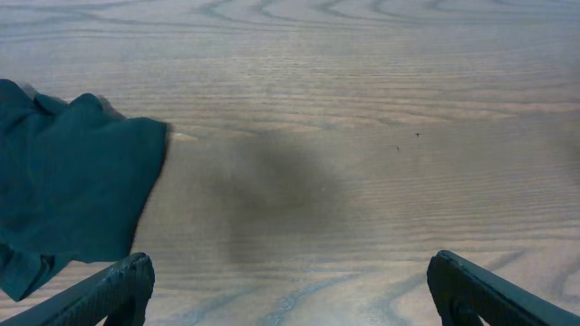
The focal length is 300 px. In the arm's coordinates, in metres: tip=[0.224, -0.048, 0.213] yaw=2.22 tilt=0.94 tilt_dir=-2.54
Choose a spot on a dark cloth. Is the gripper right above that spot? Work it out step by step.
Dark cloth: pixel (83, 155)
Going straight down, the gripper lands at: (274, 301)
Offset right in the image ≈ -0.202 m
Offset up in the image ≈ 0.132 m
Image right, in the arm's axes = (cos(yaw), sin(yaw)) = (cos(2.22), sin(2.22)) = (-0.605, 0.797)
Image up, in the arm's axes = (-sin(yaw), cos(yaw)) = (-0.797, -0.605)
Move = offset right · image right + offset up · image up = -0.202 · (-0.605, 0.797) + 0.132 · (-0.797, -0.605) = (0.017, -0.241) m
Goal = tip + move = (0.224, -0.048) + (0.017, -0.241) = (0.241, -0.289) m
Distance to move = √(0.017² + (-0.241)²) = 0.242 m
Lined up (within 0.02 m)? 0.242 ≥ 0.02, so no
